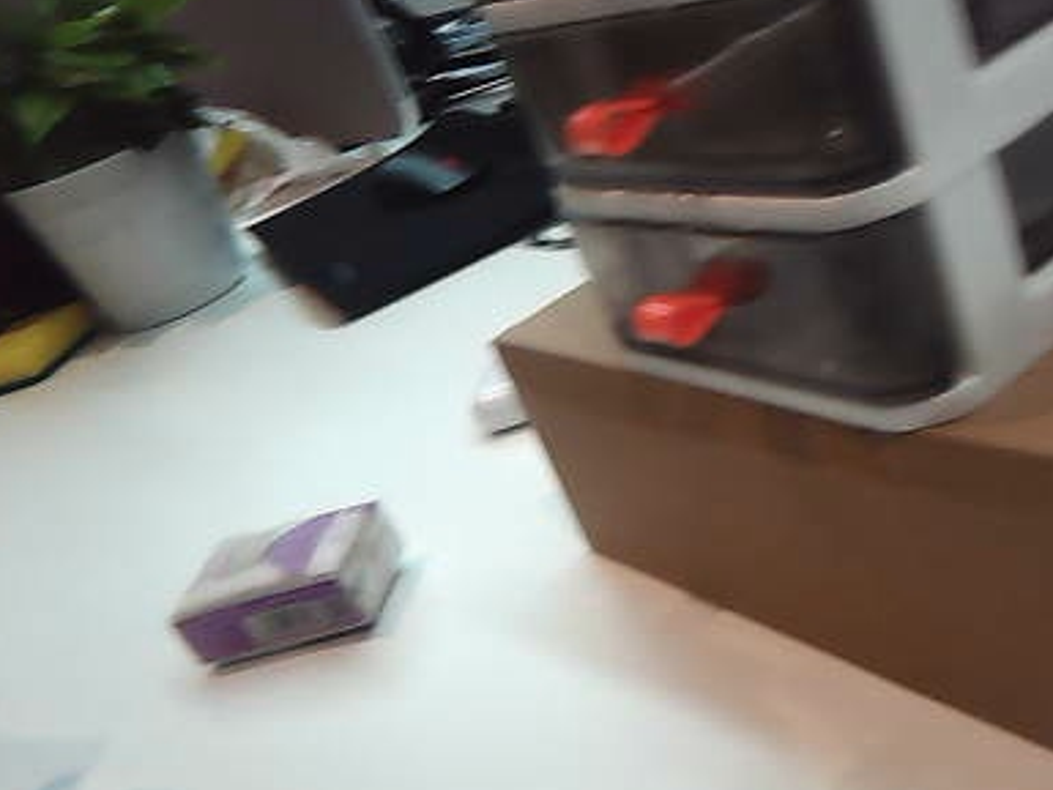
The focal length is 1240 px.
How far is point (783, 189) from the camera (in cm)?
27.2
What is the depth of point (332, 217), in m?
1.023
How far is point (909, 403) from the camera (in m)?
0.281
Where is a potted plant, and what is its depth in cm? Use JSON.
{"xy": [97, 154], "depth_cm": 93.5}
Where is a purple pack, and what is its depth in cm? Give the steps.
Location: (291, 580)
Edges: (173, 617), (400, 557)
Apparent span = sqrt((400 - 173)^2 + (617 - 557)^2) = 235 px
Actual span ≈ 8.7 cm
Depth = focal length * actual span / apparent span = 1240 * 8.7 / 235 = 45.9 cm
